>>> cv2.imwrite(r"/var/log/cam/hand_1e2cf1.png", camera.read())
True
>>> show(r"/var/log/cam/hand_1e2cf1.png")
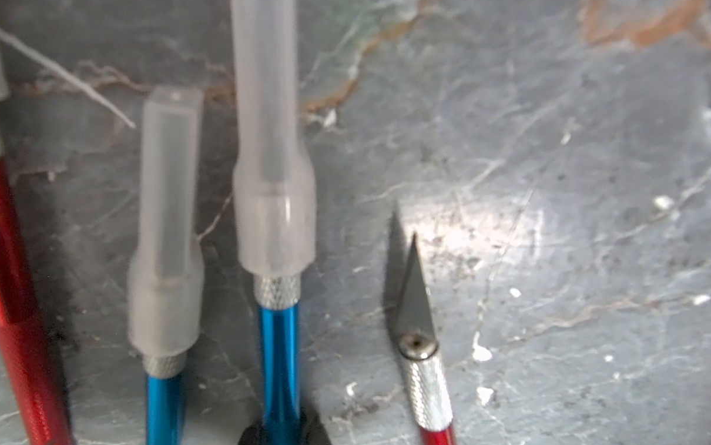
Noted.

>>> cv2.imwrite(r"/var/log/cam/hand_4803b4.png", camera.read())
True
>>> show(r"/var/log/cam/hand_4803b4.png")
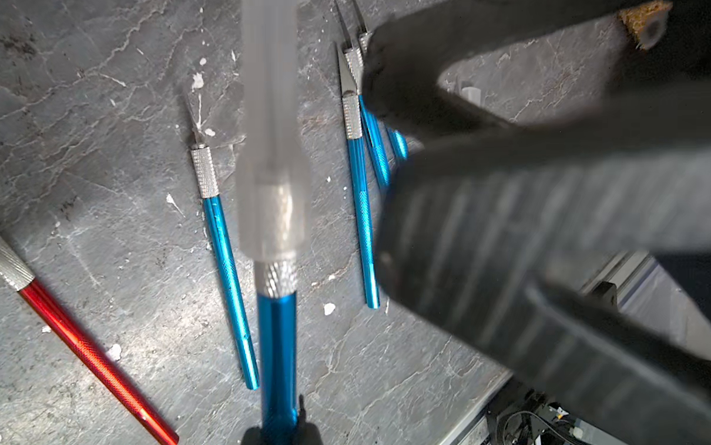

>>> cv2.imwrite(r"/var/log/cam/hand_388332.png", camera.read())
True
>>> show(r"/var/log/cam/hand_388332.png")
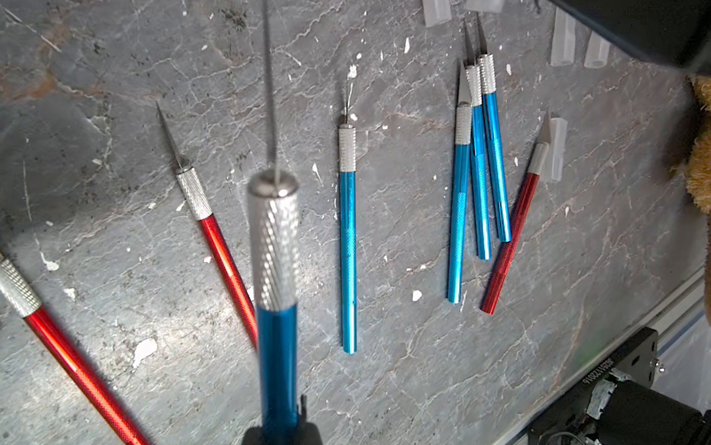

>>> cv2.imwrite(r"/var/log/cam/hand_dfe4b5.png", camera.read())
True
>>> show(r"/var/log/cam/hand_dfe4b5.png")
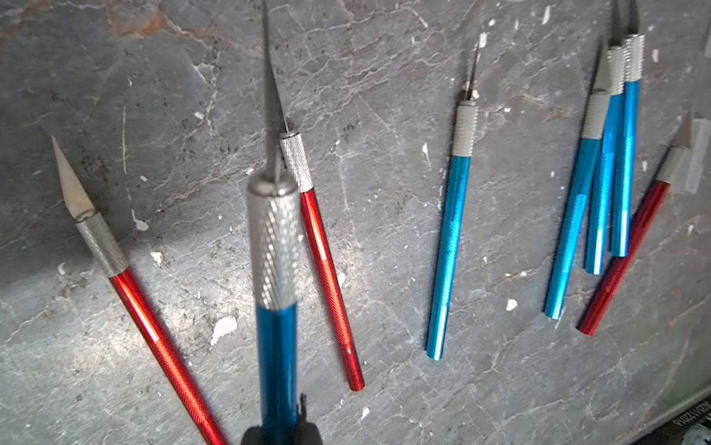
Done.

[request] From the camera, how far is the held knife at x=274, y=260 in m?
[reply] 0.068
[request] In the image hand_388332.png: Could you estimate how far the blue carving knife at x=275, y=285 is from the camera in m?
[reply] 0.069
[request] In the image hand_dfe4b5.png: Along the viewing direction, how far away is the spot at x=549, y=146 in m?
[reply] 0.216
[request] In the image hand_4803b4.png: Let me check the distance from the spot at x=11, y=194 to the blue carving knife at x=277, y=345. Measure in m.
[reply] 0.119
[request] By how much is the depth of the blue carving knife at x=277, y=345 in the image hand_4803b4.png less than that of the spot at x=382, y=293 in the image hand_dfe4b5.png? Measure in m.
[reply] 0.114
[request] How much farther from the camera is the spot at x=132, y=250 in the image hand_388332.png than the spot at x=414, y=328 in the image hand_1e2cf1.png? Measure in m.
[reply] 0.062
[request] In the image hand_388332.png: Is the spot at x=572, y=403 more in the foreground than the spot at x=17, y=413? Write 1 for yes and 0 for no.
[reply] 0
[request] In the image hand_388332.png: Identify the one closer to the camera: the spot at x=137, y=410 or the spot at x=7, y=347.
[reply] spot at x=7, y=347
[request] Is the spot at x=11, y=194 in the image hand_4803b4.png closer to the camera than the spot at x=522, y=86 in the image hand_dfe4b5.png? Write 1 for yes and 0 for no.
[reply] 1
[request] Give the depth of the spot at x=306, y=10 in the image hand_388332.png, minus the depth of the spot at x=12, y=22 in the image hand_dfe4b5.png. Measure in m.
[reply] 0.081
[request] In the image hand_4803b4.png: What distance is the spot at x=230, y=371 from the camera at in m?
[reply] 0.185
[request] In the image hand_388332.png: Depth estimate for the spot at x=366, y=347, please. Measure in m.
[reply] 0.233
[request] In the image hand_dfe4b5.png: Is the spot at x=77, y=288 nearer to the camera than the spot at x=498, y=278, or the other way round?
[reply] spot at x=77, y=288
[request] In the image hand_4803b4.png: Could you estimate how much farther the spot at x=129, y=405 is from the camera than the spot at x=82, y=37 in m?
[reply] 0.023
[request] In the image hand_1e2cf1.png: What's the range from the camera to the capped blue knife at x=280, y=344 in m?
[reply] 0.074
